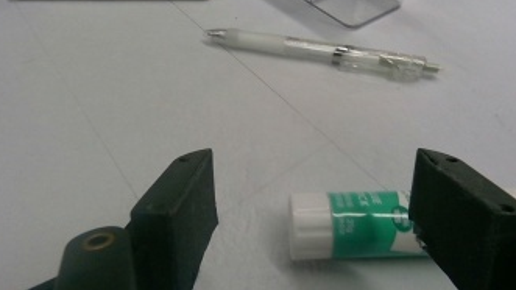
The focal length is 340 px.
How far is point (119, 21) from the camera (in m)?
0.237
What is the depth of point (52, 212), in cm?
14.7
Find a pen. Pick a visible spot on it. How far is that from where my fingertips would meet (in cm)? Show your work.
Where the fingertips would meet: at (309, 173), depth ≈ 11.2 cm
Pen: at (401, 66), depth ≈ 20.5 cm
Forward = object depth - fingertip depth = 20.5 - 11.2 = 9.3 cm
Right of the fingertips ≈ 6.3 cm
Down from the fingertips ≈ -6.0 cm
Distance = sqrt(forward^2 + right^2 + down^2) = sqrt(9.3^2 + 6.3^2 + (-6.0)^2) = 12.7 cm
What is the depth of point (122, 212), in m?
0.148
